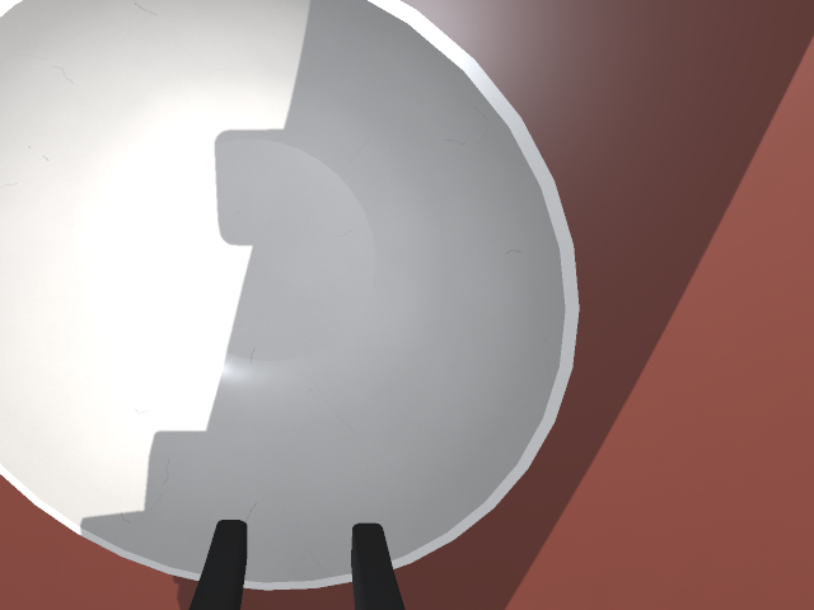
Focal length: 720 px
- Would you say the bowl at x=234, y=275 is left or right of the gripper?
- left
- To line the hand up with the point at x=761, y=5, how far left or right, and how far up or down, in inches? No need to be exact.
- 5 in to the right and 5 in up
- Wrist camera view: which way, up or down, to aim the gripper at the bowl?
- up
